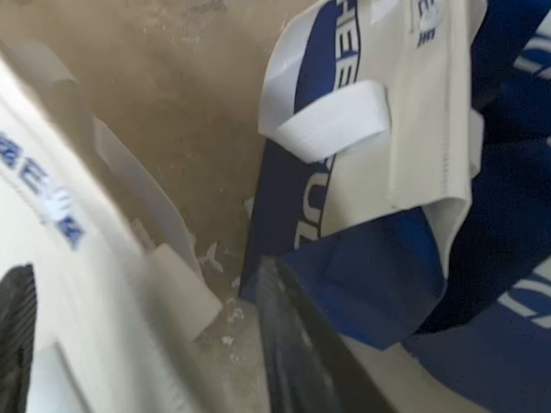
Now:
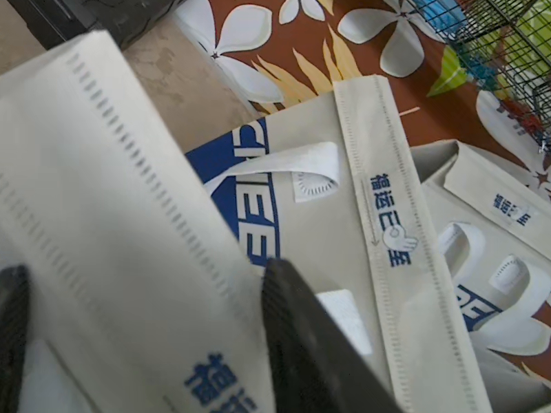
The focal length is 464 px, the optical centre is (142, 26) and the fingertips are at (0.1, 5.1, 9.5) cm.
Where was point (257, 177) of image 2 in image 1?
[347, 14]
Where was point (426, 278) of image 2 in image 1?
[442, 46]
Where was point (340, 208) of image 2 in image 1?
[399, 11]
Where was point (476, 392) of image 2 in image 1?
[453, 135]
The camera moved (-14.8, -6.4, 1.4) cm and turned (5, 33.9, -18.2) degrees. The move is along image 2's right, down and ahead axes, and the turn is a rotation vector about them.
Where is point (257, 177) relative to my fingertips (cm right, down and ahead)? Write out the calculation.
Match in image 1: (347, 14)
Lens distortion: small
With the camera's turn undone = (347, 14) rotated by (-5, -33.9, 18.2) degrees = (52, 72)
Disparity in x = 52 - 257 = -205 px
Pixels from centre = 52 - 142 = -90 px
Depth = (focal length × move right - pixels from centre × move ahead) / disparity = (464 × (-14.8) - (-90) × 1.4) / (-205) = (-6867.2 - (-126)) / (-205) = -6741.2 / (-205) = 32.9 cm
Right of the camera ≈ 8.1 cm
Down from the camera ≈ 9.9 cm
From the fingertips = (right, down, depth) - fingertips = (8.1, 9.9, 32.9) - (0.1, 5.1, 9.5) = (8.0, 4.8, 23.4) cm
Between the fingers? no
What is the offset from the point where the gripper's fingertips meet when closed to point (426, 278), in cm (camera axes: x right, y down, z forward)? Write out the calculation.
Match in image 1: (442, 46)
Lens distortion: small
With the camera's turn undone = (442, 46) rotated by (-5, -33.9, 18.2) degrees = (116, 120)
Disparity in x = 116 - 426 = -310 px
Pixels from centre = 116 - 142 = -26 px
Depth = (focal length × move right - pixels from centre × move ahead) / disparity = (464 × (-14.8) - (-26) × 1.4) / (-310) = (-6867.2 - (-36.4)) / (-310) = -6830.8 / (-310) = 22.0 cm
Right of the camera ≈ 13.5 cm
Down from the camera ≈ 11.2 cm
From the fingertips = (right, down, depth) - fingertips = (13.5, 11.2, 22.0) - (0.1, 5.1, 9.5) = (13.4, 6.1, 12.5) cm
Between the fingers? no
